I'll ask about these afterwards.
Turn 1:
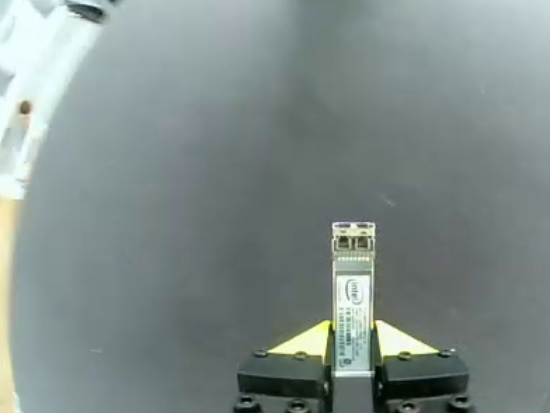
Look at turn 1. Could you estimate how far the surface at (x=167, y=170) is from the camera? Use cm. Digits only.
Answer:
17.6
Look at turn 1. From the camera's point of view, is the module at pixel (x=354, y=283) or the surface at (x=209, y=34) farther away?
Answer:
surface at (x=209, y=34)
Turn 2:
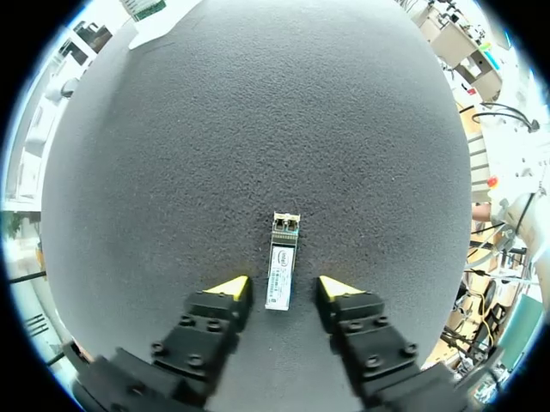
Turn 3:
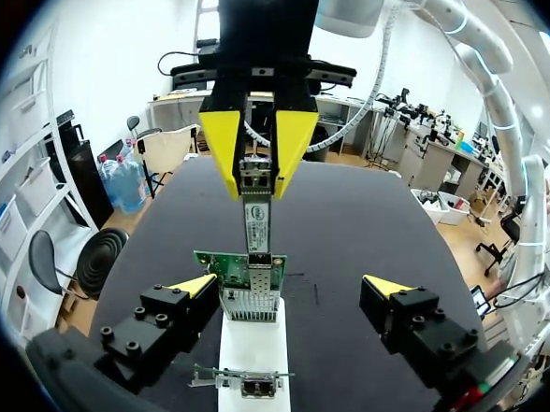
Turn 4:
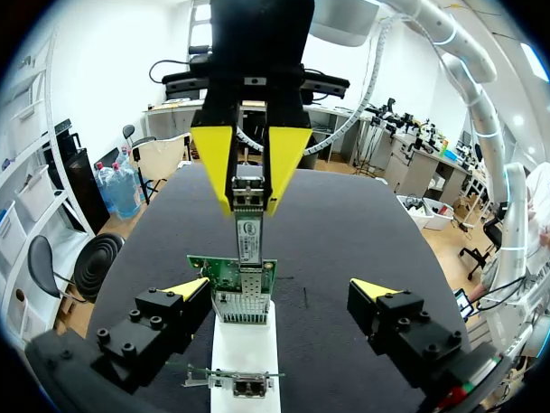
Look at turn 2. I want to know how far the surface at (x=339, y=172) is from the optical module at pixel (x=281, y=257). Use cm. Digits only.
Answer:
6.1
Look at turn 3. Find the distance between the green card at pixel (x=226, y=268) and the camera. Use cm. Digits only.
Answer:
13.9
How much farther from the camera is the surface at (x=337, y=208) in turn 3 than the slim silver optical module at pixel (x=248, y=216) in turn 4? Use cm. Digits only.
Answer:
29.9
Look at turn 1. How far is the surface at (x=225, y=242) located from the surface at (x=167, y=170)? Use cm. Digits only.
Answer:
6.2
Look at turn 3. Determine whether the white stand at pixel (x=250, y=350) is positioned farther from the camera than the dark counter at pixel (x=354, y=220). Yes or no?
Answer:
No.
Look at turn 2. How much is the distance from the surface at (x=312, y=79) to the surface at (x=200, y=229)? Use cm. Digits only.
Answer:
13.0
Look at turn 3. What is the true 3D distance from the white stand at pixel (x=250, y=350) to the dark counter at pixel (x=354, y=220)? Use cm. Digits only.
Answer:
31.3
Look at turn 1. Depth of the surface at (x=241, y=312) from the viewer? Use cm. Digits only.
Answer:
14.5
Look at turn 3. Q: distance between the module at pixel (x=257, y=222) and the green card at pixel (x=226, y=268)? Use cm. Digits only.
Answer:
6.0
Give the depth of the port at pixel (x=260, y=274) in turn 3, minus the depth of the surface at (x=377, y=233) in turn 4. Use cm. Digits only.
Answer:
-24.9
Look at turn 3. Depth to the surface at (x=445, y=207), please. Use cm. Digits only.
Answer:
139.6
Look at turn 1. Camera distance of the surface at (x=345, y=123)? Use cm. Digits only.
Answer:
15.1
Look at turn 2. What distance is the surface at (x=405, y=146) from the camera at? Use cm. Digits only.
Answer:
10.8
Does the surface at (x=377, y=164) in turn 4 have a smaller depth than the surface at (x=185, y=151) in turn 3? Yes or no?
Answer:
No.
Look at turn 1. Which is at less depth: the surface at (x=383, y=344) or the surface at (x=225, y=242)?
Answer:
surface at (x=383, y=344)
